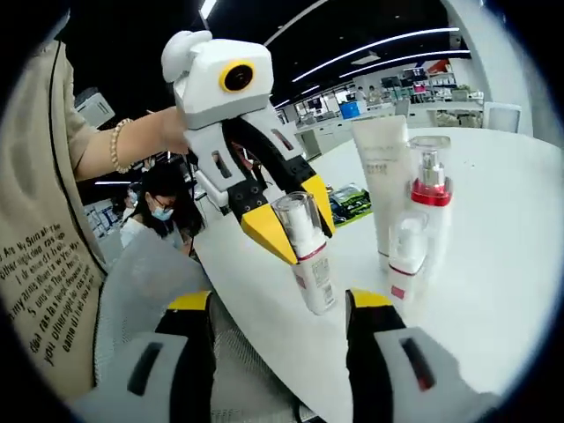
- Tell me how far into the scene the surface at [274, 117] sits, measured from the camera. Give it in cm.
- Roughly 15.4 centimeters
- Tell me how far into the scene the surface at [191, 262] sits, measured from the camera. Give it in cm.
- Roughly 40.3 centimeters
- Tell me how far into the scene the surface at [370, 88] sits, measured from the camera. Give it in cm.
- Roughly 405.4 centimeters
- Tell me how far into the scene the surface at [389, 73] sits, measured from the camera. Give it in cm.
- Roughly 335.7 centimeters
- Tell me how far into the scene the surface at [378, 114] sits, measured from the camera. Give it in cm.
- Roughly 209.7 centimeters
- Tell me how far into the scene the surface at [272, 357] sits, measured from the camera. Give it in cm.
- Roughly 16.3 centimeters
